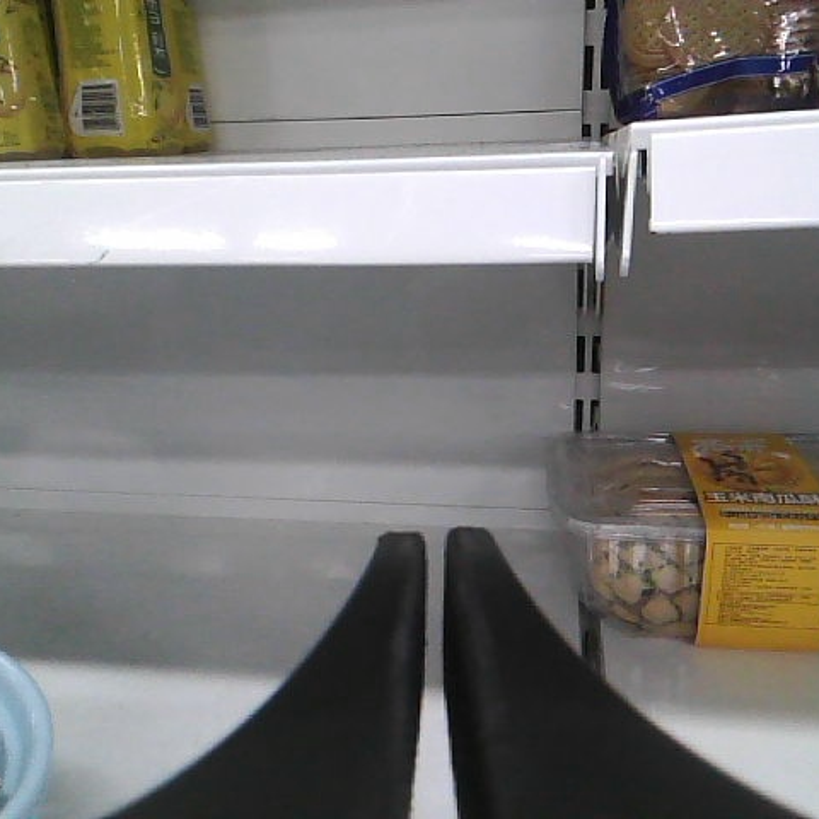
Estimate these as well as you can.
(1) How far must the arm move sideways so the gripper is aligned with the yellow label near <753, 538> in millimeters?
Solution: 180 right
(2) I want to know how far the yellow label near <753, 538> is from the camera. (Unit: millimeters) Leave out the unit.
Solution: 467
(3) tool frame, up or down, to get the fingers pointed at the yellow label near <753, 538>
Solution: down
